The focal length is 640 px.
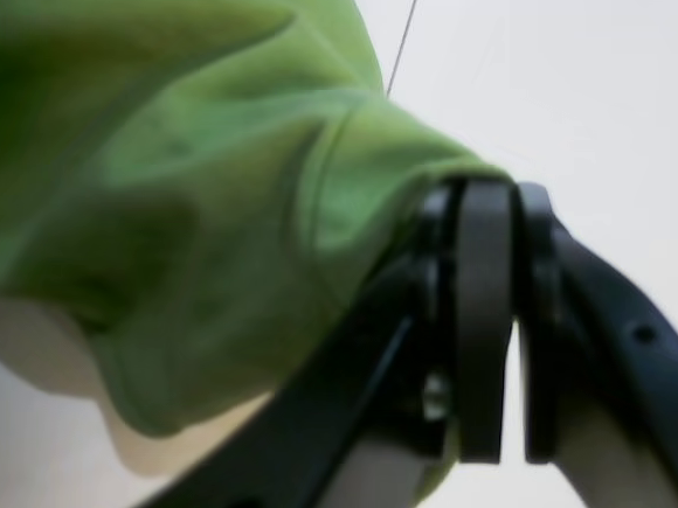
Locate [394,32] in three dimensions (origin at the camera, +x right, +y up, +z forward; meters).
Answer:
(0.028, 0.105, 0.312)

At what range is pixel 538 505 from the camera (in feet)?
0.896

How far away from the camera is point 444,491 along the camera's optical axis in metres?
0.267

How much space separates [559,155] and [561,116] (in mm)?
22

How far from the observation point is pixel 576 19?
1.101 feet

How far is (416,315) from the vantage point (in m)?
0.088

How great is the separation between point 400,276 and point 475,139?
229mm

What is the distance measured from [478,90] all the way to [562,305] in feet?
0.816

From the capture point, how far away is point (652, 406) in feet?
0.201

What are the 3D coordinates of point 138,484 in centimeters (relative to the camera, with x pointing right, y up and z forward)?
(-6.9, -8.3, 25.0)

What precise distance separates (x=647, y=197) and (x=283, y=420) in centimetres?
30.6

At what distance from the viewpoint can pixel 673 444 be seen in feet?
0.186

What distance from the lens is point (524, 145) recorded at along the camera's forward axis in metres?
0.311

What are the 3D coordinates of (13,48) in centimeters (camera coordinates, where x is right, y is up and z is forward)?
(-7.5, 4.9, 18.1)

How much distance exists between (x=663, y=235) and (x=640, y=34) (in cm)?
11.9

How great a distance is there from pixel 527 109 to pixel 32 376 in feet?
0.783

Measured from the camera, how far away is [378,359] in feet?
0.256

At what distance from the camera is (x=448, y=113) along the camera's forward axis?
307 mm
